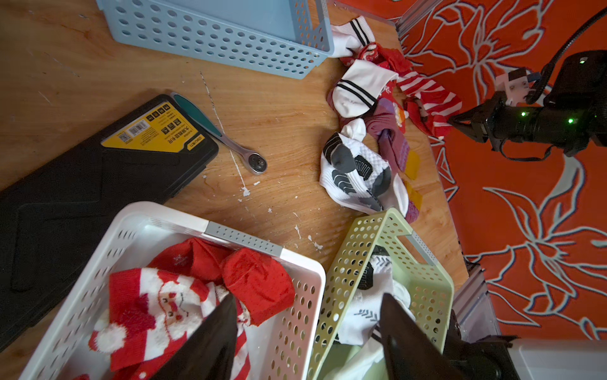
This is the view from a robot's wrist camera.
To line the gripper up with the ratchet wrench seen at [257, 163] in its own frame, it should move 70 mm to the left and 24 mm down.
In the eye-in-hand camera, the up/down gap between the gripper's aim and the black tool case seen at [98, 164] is 9 mm up.
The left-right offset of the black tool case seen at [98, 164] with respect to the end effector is 205 mm to the left.
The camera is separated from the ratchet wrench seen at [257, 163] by 302 mm.
